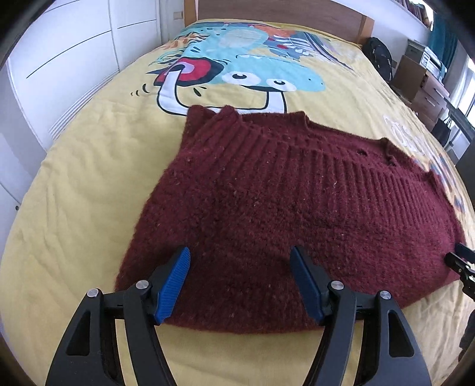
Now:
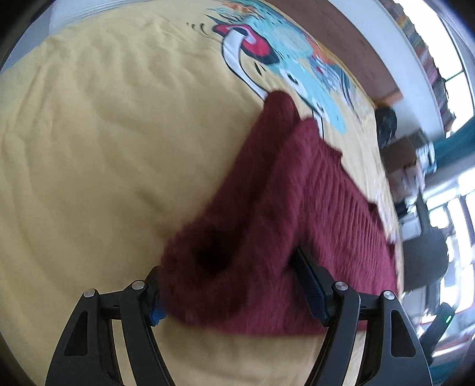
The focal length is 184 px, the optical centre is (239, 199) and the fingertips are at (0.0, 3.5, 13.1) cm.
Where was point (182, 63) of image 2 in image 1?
[128, 135]
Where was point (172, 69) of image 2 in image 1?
[122, 145]
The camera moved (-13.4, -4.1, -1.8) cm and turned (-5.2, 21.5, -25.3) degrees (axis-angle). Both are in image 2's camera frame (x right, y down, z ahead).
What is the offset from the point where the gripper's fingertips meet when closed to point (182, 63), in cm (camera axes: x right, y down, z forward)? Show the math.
Match in image 1: (128, 135)
Lens distortion: too large to triangulate
Depth by eye: about 20.2 cm
Right of the camera: about -8.3 cm
Down from the camera: about -19.6 cm
Offset = (right, down, depth) - fingertips = (-8.3, -19.6, 20.2) - (0.0, 3.5, 13.1) = (-8.3, -23.1, 7.1) cm
Would closing now pinch that exact spot? no
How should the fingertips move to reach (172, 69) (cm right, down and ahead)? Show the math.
Match in image 1: (122, 145)
Lens distortion: too large to triangulate
Depth by eye: about 18.9 cm
Right of the camera: about -9.0 cm
Down from the camera: about -17.4 cm
Offset = (right, down, depth) - fingertips = (-9.0, -17.4, 18.9) - (0.0, 3.5, 13.1) = (-9.0, -20.9, 5.8) cm
Would closing now pinch that exact spot? no
